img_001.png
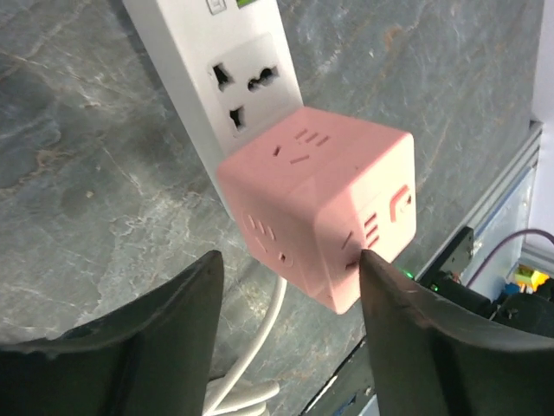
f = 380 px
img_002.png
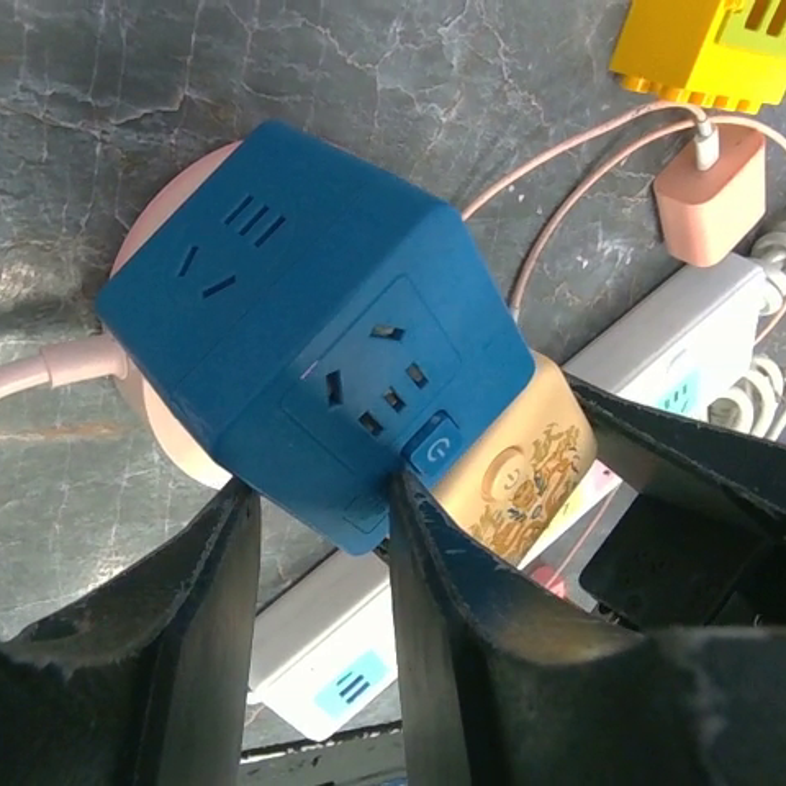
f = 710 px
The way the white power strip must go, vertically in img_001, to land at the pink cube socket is down.
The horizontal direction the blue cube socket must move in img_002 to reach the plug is right.
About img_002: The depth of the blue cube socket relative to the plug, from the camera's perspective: closer.
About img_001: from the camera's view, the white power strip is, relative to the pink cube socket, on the left.
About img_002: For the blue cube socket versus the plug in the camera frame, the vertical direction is down.
